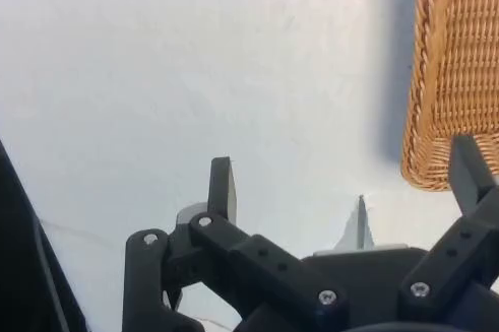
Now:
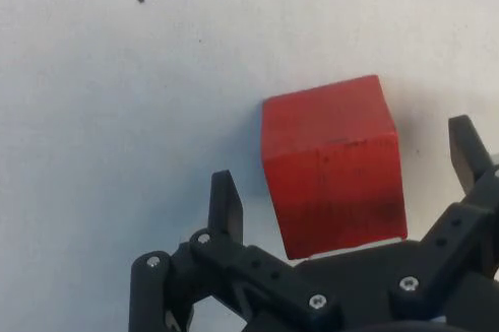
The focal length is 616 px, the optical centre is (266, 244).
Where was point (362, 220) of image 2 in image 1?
out of view
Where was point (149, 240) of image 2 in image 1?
out of view
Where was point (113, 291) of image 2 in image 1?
out of view
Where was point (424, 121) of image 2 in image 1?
out of view
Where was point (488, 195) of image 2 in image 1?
moved
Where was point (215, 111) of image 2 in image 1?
out of view
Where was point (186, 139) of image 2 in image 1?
out of view
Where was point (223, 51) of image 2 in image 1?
out of view
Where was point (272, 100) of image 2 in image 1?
out of view
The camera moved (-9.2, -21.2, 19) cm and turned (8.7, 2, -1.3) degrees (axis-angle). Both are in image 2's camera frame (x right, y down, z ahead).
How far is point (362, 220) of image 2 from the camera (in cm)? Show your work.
In image 1: out of view, so can't triangulate
Depth ≈ 23.3 cm
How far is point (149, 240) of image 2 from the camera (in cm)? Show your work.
In image 1: out of view, so can't triangulate
Depth ≈ 30.7 cm
